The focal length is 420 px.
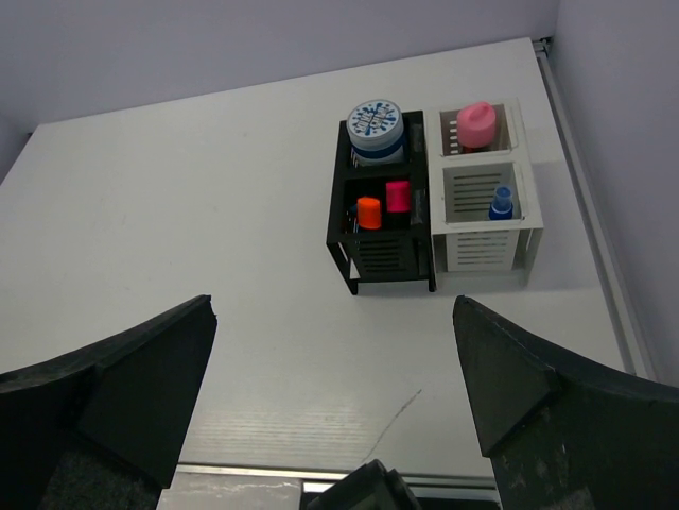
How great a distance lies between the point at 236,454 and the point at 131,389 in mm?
445

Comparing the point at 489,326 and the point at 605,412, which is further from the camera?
the point at 489,326

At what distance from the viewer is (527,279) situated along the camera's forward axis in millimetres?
491

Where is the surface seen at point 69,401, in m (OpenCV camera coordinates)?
(-0.050, 0.027, 0.073)

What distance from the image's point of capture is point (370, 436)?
17.98 inches

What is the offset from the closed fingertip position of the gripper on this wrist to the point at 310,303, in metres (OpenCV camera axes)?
(-0.046, 0.050, 0.410)

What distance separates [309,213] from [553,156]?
36.4cm

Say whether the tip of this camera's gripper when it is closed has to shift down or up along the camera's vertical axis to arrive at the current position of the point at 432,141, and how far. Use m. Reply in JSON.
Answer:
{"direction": "up", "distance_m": 0.146}

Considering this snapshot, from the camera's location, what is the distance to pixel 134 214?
73.3cm

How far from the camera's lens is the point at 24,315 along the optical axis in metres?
0.670

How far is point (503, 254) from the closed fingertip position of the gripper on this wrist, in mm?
350

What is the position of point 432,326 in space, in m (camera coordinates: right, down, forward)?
(0.101, 0.090, 0.503)

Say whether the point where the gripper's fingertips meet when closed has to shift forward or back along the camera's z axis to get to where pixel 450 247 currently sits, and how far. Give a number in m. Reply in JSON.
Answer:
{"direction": "forward", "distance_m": 0.290}

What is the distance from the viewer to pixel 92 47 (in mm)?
787

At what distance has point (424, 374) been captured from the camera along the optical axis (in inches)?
18.77

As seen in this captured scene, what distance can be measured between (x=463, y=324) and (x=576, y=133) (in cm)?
60.1

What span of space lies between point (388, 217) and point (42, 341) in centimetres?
56.7

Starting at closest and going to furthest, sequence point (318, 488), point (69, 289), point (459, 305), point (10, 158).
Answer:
point (459, 305), point (318, 488), point (69, 289), point (10, 158)

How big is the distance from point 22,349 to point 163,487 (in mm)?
698

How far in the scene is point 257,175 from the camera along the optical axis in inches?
27.92

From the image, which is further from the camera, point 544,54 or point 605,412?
point 544,54

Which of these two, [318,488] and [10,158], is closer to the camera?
[318,488]

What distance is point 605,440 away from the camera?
6.1cm

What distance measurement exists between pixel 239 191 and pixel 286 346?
296mm

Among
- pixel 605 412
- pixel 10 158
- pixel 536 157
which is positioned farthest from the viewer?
pixel 10 158

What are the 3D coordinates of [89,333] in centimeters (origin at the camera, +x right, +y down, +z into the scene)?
(-39.0, 12.2, 62.0)

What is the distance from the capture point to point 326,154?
697 mm
